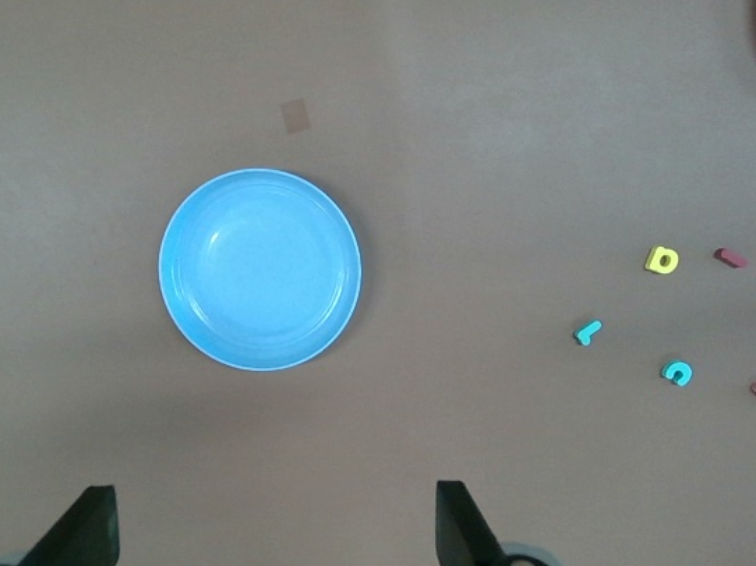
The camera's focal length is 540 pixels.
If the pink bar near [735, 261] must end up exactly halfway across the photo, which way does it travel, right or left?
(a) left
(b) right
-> (a) left
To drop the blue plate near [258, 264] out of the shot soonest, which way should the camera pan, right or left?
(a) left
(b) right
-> (b) right
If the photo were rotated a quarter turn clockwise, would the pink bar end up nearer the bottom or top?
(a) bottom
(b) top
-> (a) bottom
